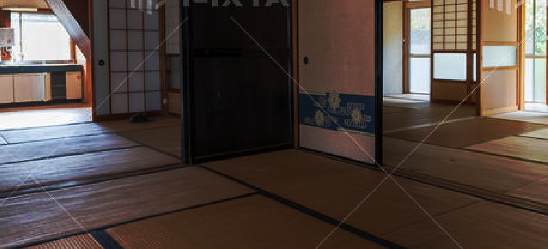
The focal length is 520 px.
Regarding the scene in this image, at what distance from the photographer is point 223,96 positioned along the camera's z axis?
14.6 feet

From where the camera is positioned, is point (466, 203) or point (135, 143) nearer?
point (466, 203)

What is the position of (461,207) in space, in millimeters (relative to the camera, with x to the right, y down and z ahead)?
(1092, 475, 2928)

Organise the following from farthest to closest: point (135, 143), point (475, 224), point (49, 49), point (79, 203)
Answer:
point (49, 49)
point (135, 143)
point (79, 203)
point (475, 224)

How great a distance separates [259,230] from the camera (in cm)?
270

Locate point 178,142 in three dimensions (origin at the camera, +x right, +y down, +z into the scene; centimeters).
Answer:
(-94, 17, 541)

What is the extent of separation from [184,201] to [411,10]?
335 inches

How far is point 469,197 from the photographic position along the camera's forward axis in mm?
3114

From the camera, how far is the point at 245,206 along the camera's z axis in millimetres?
3101

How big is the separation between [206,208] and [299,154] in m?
1.64

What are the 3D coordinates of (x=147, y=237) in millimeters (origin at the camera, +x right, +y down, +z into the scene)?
(-600, 540, 2646)

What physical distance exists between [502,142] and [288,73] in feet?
7.08

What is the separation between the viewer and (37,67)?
912cm

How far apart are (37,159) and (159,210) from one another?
2074mm

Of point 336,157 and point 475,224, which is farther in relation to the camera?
point 336,157

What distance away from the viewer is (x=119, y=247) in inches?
99.7

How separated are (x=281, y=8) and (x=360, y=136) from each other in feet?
4.57

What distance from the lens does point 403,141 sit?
16.6 ft

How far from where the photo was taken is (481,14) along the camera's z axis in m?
6.85

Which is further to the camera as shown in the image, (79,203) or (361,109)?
(361,109)

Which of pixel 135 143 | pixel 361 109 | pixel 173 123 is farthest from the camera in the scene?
pixel 173 123

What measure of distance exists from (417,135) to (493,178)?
1914 mm

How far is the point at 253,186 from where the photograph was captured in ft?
11.6
